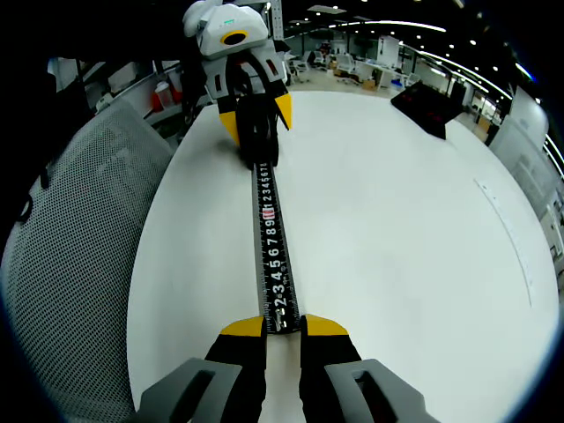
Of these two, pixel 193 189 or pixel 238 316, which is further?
pixel 193 189

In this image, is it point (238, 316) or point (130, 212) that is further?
point (130, 212)

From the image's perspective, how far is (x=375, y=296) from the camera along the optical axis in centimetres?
13.1

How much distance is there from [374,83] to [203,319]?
4.449 metres

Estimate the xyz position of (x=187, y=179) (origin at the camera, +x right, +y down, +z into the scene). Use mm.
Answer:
(-131, -61, 225)

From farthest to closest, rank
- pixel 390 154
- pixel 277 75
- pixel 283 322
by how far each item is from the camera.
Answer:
pixel 390 154 → pixel 277 75 → pixel 283 322

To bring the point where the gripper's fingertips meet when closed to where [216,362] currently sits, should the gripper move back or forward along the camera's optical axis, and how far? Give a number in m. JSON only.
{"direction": "back", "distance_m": 0.073}

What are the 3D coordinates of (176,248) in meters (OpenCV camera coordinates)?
(-0.106, 0.024, 0.163)

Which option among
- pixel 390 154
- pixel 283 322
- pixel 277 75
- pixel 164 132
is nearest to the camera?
pixel 283 322

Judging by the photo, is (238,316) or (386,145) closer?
(238,316)

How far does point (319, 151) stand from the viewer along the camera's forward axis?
0.247 metres

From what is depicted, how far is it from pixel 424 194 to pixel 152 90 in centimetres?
148.5

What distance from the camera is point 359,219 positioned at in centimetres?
17.6

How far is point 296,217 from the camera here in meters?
0.180

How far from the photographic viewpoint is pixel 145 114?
0.819 metres

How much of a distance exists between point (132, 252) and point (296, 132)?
30.0 centimetres

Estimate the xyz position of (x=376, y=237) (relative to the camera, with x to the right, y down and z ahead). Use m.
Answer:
(0.089, 0.013, 0.163)

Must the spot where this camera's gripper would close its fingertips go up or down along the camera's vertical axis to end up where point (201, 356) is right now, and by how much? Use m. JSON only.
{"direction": "down", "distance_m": 0.039}

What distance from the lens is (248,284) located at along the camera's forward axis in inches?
5.61

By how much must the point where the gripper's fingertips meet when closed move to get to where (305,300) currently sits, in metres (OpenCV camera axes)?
(0.012, -0.003, 0.007)

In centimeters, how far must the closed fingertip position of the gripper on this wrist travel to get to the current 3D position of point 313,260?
4.6

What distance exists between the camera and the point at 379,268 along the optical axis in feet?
0.476

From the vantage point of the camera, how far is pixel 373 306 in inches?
4.98

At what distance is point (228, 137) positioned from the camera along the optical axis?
284 mm

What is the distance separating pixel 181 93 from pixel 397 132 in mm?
1326

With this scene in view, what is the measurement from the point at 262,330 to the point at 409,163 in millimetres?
299

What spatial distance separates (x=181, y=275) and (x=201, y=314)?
0.138ft
